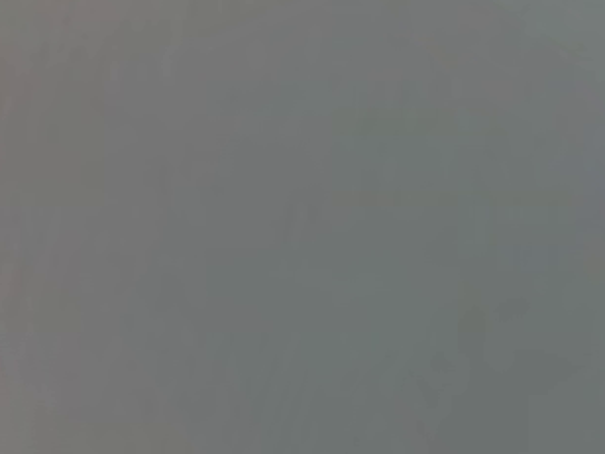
What's the range from the camera to point <34, 425>? Measure in meters.
=> 0.361 meters
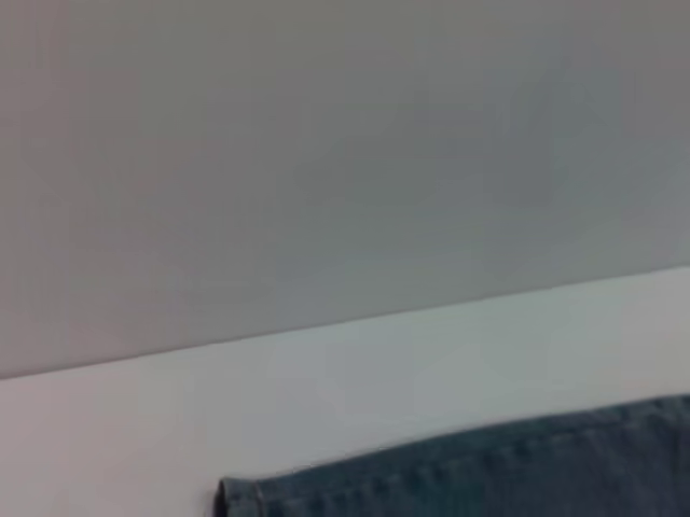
What's the range from the camera to point <263, 458>? Measure in meters.
=> 0.363 meters
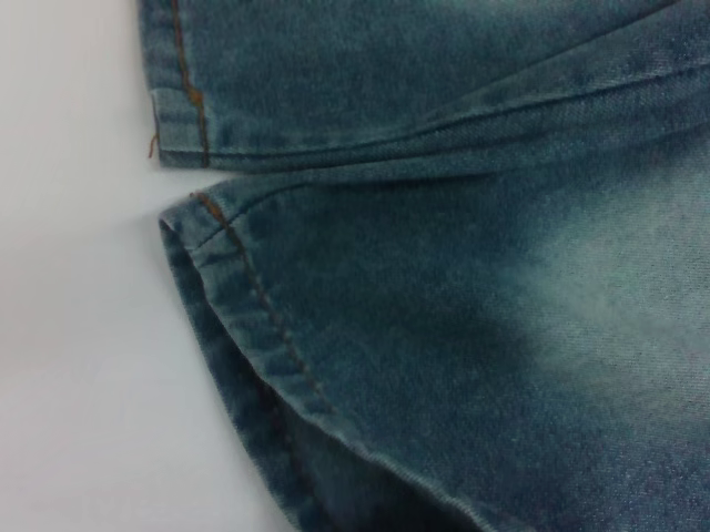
What's the range from the camera to point <31, 385>? Measure in meters.
=> 0.227 meters
